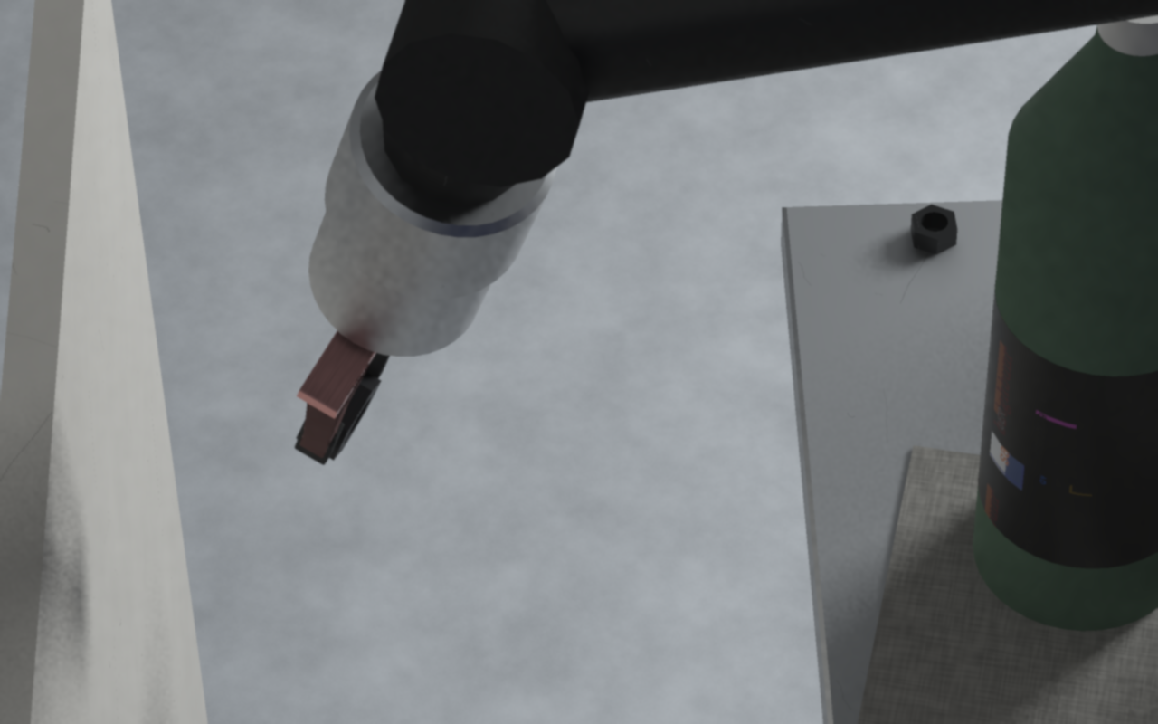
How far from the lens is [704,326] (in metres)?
3.032

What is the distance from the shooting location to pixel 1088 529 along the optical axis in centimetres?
164.0

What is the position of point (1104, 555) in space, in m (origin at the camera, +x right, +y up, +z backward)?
(0.210, -0.077, -1.652)

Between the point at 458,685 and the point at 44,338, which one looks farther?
the point at 458,685

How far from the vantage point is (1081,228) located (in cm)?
152.0

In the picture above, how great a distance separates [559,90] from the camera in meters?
1.308

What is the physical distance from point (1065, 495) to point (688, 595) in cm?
124.2

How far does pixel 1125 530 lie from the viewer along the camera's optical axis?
164.2 centimetres

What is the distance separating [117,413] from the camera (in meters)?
1.737

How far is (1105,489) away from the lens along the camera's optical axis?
5.320 feet

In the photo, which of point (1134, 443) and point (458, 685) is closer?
point (1134, 443)

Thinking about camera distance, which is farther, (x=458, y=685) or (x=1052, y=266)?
(x=458, y=685)

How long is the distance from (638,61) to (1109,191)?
26.6 centimetres

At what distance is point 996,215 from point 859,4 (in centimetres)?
57.2

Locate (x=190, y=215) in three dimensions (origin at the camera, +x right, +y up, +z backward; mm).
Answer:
(-294, 110, -3117)

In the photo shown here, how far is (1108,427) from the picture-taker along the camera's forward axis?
1.595 m

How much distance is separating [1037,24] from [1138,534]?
0.406m

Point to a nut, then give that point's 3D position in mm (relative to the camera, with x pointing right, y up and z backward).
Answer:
[934, 221], at (159, 63, -1843)
